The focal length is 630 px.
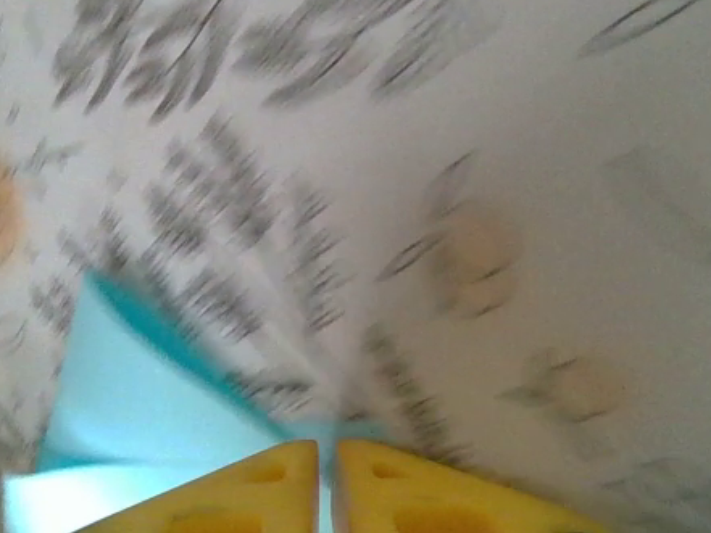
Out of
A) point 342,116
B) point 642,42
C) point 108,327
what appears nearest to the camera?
point 642,42

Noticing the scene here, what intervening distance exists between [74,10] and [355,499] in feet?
0.314

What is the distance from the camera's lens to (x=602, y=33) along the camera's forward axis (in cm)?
6.3

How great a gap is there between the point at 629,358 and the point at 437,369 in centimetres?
2.4

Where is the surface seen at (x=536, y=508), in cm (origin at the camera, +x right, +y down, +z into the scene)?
(2.0, 2.6, 7.1)

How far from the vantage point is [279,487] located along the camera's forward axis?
0.249ft

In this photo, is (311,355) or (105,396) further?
(105,396)

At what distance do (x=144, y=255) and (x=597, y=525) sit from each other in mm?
82

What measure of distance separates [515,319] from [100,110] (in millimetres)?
82

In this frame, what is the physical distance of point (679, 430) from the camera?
69 mm

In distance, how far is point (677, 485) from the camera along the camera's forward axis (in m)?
0.070

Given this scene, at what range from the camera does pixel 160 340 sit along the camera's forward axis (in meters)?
0.115

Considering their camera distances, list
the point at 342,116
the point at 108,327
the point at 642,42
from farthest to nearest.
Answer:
the point at 108,327 → the point at 342,116 → the point at 642,42

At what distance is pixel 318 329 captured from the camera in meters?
0.093

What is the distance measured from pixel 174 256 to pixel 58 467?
6.1cm

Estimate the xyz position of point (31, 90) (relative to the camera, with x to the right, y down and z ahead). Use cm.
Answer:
(-6.5, -3.5, 12.2)

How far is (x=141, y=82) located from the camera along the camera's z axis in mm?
103

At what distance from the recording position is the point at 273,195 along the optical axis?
92 millimetres

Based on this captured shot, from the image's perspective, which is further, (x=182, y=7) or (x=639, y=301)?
(x=182, y=7)

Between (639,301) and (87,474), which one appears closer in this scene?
(639,301)

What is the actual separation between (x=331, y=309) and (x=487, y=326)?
0.024 metres

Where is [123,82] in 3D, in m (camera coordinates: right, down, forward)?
(-0.040, -0.032, 0.105)

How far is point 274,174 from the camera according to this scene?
0.091 meters
